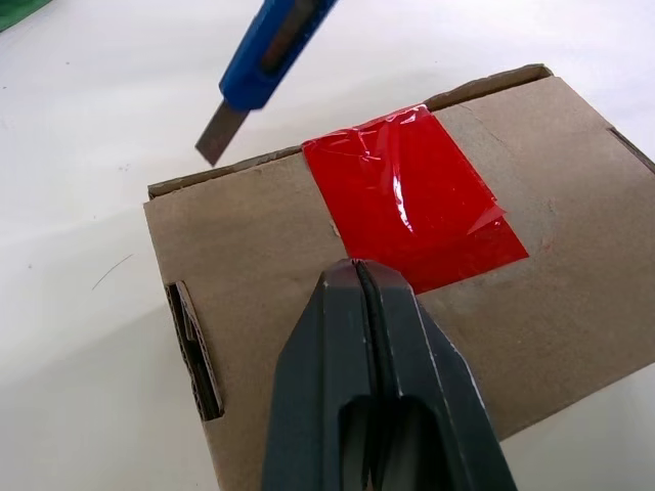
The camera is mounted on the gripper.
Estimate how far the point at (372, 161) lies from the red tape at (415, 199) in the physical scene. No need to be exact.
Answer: 0.02 m.
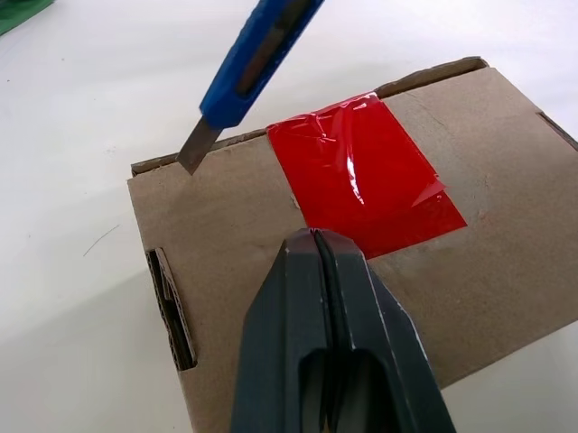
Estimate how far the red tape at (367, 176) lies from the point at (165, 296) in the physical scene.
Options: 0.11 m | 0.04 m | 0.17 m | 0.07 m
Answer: 0.07 m
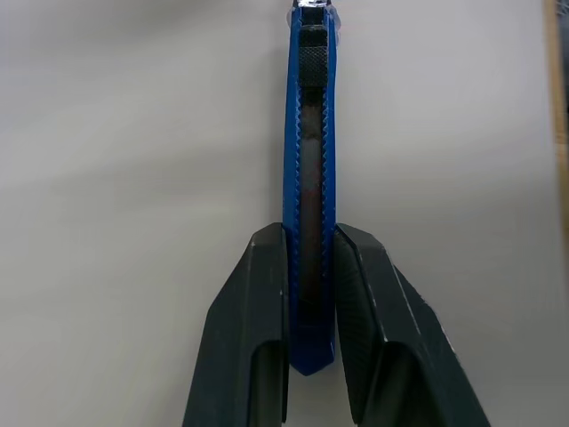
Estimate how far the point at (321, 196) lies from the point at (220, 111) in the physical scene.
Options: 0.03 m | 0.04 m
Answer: 0.04 m
